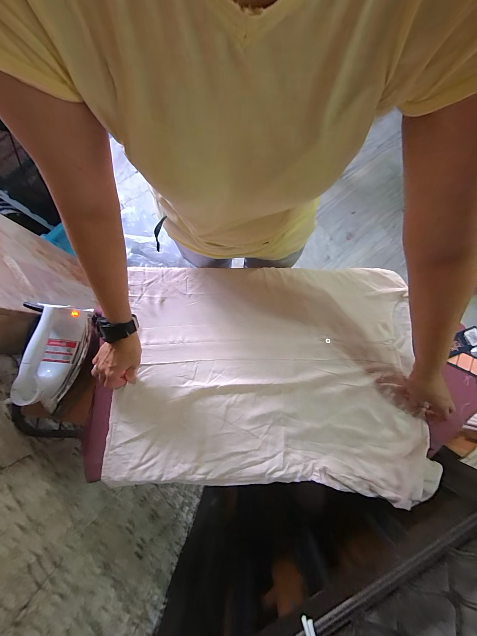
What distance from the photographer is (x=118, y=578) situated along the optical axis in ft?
1.680

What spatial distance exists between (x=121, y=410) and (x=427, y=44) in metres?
0.646

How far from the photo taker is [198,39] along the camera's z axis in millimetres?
158

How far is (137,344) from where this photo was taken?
1.535 ft

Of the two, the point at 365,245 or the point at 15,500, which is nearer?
the point at 15,500

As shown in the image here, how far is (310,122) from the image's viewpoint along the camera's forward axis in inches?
8.42

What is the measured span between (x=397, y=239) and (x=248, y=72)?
150.7cm

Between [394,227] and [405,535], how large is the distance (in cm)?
144.2

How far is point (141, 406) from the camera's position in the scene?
516 mm

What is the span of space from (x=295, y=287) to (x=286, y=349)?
14.9cm

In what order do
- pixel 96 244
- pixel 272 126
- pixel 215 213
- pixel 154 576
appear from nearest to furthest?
pixel 272 126
pixel 215 213
pixel 96 244
pixel 154 576

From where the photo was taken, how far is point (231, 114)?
20.5 cm

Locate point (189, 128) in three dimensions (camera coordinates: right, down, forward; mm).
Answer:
(-43, -165, 209)

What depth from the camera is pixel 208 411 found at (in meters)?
0.516

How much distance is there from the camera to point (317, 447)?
0.501 meters

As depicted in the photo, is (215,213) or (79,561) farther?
(79,561)

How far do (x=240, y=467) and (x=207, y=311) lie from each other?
33.9 centimetres

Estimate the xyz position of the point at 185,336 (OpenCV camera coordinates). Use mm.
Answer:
(-122, 41, 550)

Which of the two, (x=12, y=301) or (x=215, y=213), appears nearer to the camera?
(x=215, y=213)

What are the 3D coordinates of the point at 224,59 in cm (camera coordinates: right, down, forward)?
(-1.0, -18.3, 16.9)

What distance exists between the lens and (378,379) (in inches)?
20.94

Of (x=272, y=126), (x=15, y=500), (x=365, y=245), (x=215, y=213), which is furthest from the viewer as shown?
(x=365, y=245)
